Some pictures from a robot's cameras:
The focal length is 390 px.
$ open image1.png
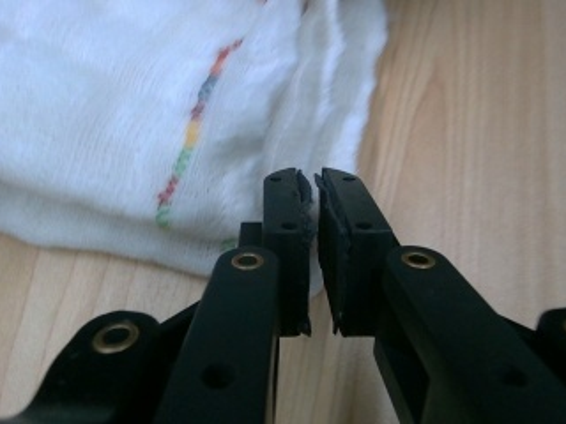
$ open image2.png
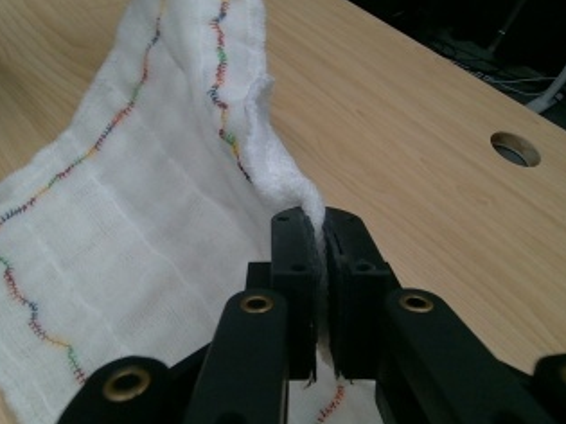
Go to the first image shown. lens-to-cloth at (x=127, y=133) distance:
99 mm.
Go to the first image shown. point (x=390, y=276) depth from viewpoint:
70 mm.
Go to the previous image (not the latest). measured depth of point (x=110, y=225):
108 mm.
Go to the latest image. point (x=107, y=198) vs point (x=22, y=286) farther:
Point (x=107, y=198).
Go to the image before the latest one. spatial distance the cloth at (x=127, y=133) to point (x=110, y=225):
27 mm.
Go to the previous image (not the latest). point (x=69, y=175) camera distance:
96 mm.
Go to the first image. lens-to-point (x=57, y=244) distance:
125 mm.
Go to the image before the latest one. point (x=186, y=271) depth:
109 mm.
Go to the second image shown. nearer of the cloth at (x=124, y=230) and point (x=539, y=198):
The cloth at (x=124, y=230).
